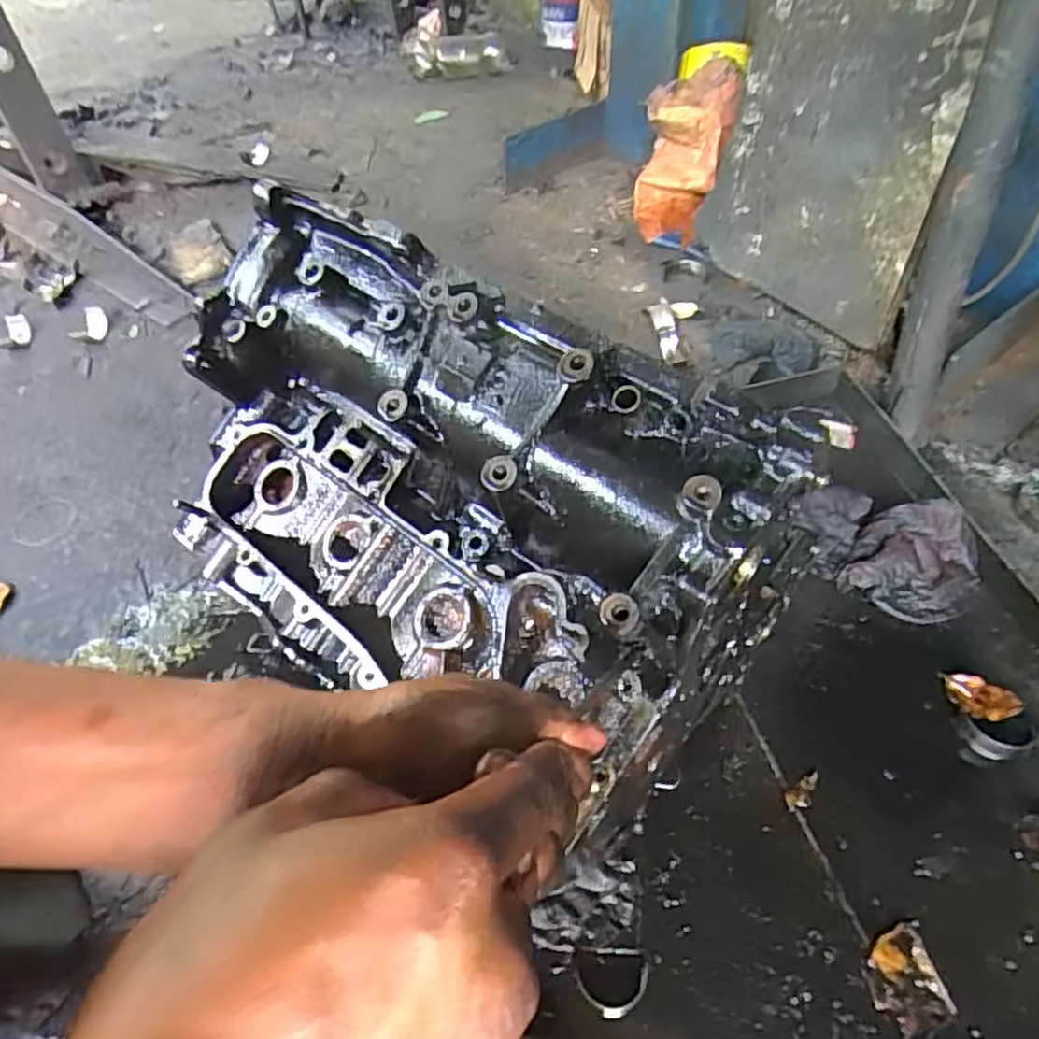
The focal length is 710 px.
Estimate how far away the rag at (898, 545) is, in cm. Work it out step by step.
Endpoints: (812, 560), (977, 559)
True span ~ 18.7 cm
Span in pixels = sqrt((977 - 812)**2 + (560 - 559)**2) = 165 px
Depth = focal length * true span / span in pixels = 710 * 18.7 / 165 = 80.5 cm
